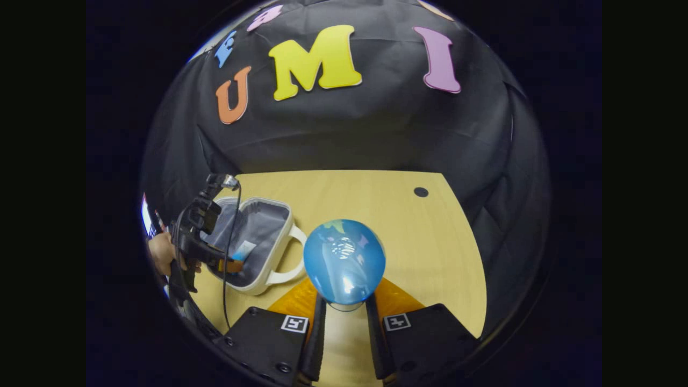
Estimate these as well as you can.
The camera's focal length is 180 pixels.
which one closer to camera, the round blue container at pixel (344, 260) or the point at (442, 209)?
The closer one is the round blue container at pixel (344, 260).

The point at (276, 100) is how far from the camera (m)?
I'd say 0.561 m.

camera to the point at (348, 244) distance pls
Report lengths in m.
Approximately 0.085 m.

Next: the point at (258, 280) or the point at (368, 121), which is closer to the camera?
Going with the point at (258, 280).

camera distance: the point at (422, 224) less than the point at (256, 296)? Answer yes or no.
no

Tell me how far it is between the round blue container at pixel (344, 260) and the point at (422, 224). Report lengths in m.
Roughly 0.459 m in a straight line.

